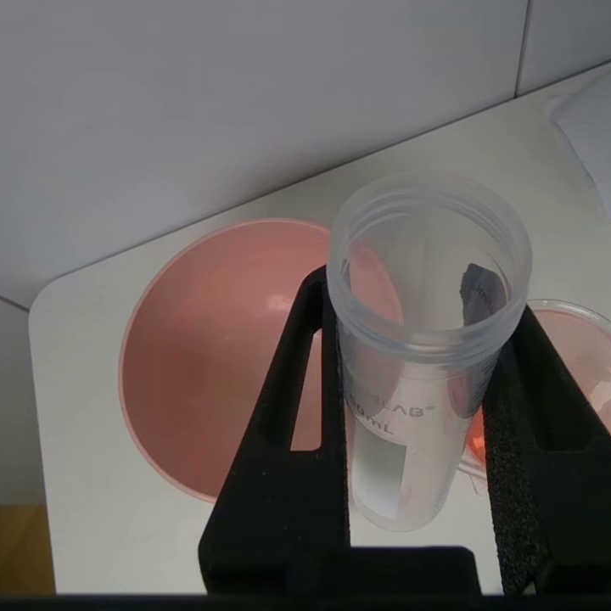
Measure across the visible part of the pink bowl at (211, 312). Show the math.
Physical size ≈ 13.8 cm
Edges: (149, 461), (260, 219)
Size in pixels = sqrt((260 - 149)^2 + (461 - 219)^2) = 266 px
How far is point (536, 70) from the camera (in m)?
0.38
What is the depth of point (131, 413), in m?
0.28
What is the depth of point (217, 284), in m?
0.33
